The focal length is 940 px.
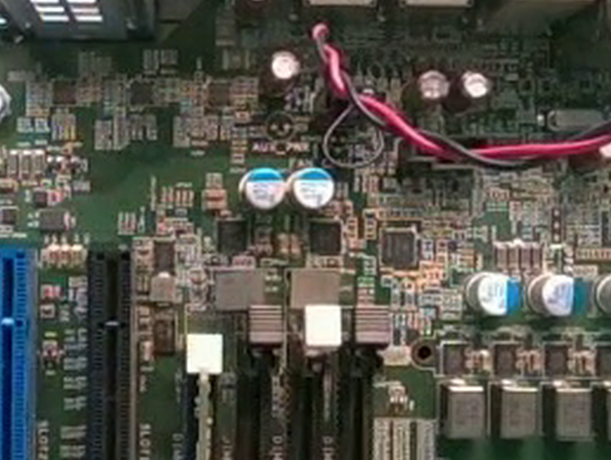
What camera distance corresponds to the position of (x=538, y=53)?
7.89 inches

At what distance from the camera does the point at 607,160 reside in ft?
0.632

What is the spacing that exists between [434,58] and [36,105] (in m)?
0.082

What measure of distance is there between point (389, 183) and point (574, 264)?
0.041m

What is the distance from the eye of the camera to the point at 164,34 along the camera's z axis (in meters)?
0.191

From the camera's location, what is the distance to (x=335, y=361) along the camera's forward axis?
187 mm

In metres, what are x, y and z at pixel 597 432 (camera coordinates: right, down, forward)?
(0.058, 0.041, 0.199)

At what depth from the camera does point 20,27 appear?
0.583 feet

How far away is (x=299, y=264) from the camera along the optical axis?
19.3 cm

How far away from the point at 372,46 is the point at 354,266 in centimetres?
4.5

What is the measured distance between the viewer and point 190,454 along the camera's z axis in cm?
18.7

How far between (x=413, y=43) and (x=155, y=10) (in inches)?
2.08

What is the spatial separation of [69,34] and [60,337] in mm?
62

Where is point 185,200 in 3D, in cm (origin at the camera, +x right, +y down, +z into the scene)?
(-2.5, -0.6, 19.0)

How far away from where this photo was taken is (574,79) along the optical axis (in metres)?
0.201

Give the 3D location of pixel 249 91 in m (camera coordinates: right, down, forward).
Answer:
(-0.012, -0.028, 0.193)

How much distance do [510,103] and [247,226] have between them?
2.33 inches

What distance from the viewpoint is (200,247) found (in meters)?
0.190
